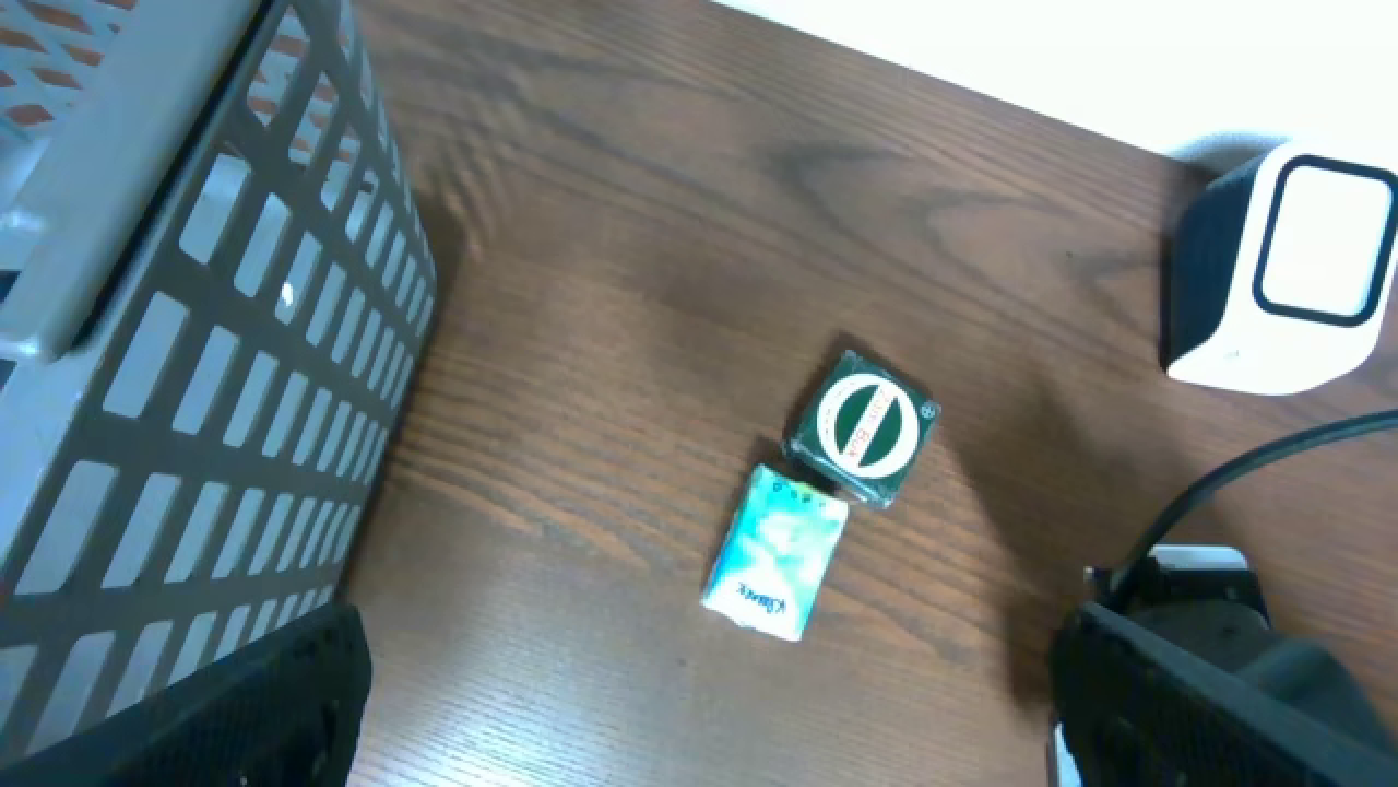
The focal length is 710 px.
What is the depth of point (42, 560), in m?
0.13
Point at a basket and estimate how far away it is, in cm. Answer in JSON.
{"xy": [221, 269], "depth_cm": 16.5}
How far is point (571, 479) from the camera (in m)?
0.38
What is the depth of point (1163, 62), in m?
0.40
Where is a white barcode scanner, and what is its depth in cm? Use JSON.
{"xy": [1278, 280], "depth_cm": 37.3}
